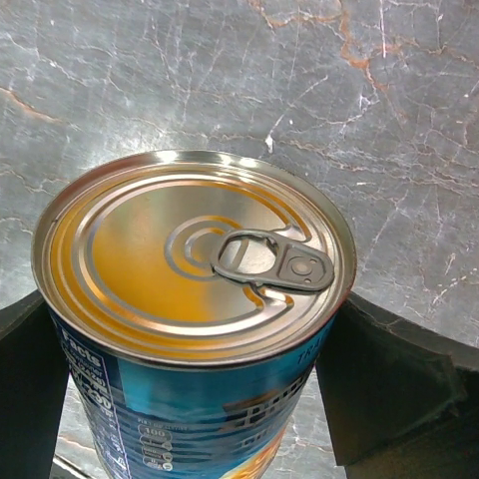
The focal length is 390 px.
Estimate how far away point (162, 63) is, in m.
0.211
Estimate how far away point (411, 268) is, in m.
0.215
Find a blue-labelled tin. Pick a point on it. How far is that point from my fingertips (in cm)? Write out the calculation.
Where the fingertips would meet: at (193, 284), depth: about 14.9 cm
Blue-labelled tin: at (195, 271), depth: about 9.5 cm
Ahead = object depth - fingertip depth = 9.5 - 14.9 = -5.4 cm
Right of the fingertips: about 0.1 cm
Down from the fingertips: about -0.9 cm
Total distance = sqrt(ahead^2 + right^2 + down^2) = sqrt((-5.4)^2 + 0.1^2 + (-0.9)^2) = 5.5 cm
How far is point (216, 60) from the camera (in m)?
0.208
